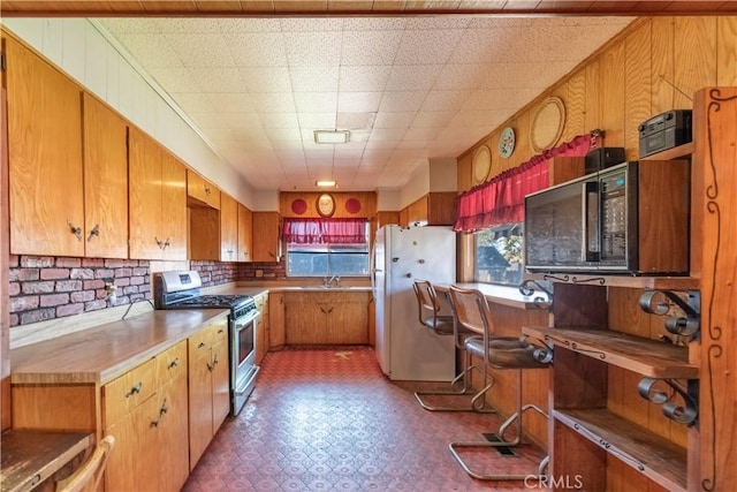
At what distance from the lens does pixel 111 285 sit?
2225mm

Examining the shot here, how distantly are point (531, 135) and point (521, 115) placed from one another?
25 cm

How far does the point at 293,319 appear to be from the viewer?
17.6 feet

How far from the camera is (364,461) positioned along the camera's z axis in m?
2.32

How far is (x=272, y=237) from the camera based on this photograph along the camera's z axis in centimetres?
558

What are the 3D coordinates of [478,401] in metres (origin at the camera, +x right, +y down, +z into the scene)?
(1.01, 1.42, 3.29)

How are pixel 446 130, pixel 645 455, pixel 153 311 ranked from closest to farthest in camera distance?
pixel 645 455, pixel 153 311, pixel 446 130

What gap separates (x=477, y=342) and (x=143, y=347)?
1989 mm

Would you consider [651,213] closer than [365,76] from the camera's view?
Yes

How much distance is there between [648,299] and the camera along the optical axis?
1188 mm

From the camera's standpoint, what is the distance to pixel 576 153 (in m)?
2.10

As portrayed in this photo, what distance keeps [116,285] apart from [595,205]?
8.88 feet

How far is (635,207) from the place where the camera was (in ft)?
4.11

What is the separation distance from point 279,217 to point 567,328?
476cm

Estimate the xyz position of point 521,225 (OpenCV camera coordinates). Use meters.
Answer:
(1.27, -0.17, 2.98)

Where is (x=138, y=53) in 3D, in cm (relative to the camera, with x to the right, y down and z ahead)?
(-129, -108, 202)

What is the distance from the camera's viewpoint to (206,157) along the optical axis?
138 inches

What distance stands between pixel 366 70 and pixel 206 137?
6.21 ft

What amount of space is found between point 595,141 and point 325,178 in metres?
3.64

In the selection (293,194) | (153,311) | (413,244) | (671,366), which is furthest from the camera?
(293,194)

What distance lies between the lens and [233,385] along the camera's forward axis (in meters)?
2.91

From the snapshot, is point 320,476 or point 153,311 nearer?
point 320,476

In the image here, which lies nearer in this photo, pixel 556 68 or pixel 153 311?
pixel 556 68
